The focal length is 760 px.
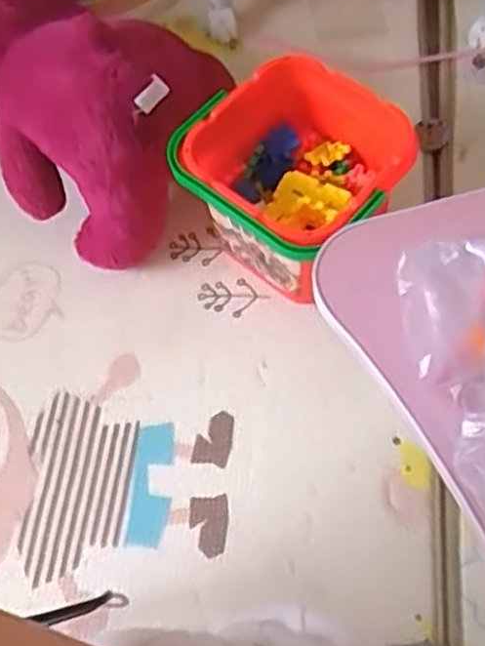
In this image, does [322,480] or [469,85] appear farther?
[469,85]

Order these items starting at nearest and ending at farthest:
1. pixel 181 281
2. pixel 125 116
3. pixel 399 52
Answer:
1. pixel 125 116
2. pixel 181 281
3. pixel 399 52

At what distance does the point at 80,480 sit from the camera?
2.399ft

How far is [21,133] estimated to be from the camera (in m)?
0.727

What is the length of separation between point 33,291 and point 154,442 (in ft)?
0.699

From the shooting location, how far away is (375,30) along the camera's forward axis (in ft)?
3.019

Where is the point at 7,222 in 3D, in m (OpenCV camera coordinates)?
(-0.259, -0.110, 0.834)

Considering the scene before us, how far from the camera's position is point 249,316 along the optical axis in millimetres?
785

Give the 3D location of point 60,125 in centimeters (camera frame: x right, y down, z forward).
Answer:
(-17.2, -18.7, 70.7)

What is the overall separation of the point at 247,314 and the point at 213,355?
0.056 metres

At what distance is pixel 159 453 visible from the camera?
73.0 cm

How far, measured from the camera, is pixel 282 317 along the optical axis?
777mm

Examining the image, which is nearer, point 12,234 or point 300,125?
point 300,125

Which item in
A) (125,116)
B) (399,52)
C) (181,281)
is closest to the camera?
(125,116)

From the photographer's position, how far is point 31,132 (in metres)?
0.722

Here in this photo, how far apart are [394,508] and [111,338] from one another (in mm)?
320

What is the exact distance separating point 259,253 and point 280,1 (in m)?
0.420

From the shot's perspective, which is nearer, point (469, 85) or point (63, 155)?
point (63, 155)

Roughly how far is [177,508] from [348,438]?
0.169 meters

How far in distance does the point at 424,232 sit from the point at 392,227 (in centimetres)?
2.1

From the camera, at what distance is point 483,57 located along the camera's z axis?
34.81 inches

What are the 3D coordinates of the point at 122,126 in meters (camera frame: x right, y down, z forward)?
(-0.111, -0.181, 0.690)

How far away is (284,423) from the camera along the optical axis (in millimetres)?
731
